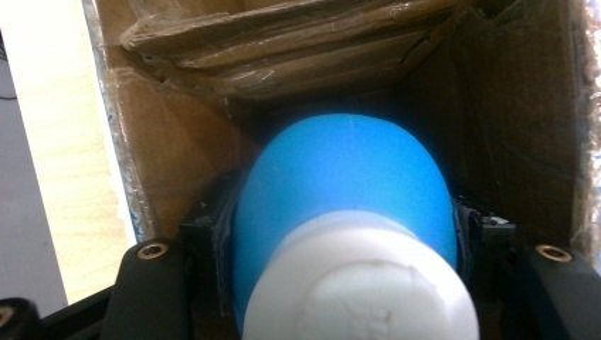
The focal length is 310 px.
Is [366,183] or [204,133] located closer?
[366,183]

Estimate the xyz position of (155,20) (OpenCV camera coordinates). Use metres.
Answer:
(-0.041, -0.042, 0.086)

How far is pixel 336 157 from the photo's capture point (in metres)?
0.08

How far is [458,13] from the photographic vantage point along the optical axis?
97 mm

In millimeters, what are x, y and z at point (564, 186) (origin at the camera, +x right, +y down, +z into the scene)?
(60, 4, 69)

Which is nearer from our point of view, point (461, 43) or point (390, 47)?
point (461, 43)

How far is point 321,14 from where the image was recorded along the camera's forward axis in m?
0.09

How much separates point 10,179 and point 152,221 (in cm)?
130.7

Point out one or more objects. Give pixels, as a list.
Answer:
- white cap (347, 234)

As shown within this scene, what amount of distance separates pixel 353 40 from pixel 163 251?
9.1cm

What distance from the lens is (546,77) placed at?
0.226 feet

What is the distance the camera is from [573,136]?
0.07 meters

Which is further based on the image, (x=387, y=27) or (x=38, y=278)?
(x=38, y=278)

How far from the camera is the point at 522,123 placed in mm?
79

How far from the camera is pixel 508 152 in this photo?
88 mm

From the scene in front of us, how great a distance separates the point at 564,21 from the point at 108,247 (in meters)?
0.32

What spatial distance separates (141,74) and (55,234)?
0.28 m

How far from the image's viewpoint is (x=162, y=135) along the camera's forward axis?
0.09 metres
